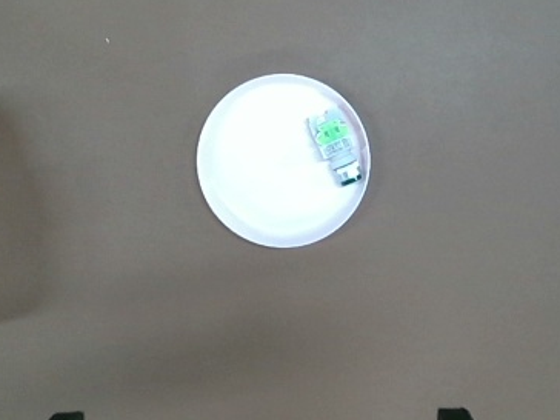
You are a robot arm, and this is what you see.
- 3D distance between the point at <5, 256> and the point at <439, 276> (cm): 48.7
- 3D distance between the point at <363, 225> and the point at <534, 148> (cm): 20.2
- 3D distance between the point at <176, 283> and the point at <130, 285> (cm): 5.2
- estimated depth of the point at <130, 285> (cm): 67.6
- estimated depth of the point at <176, 283> (cm): 67.2
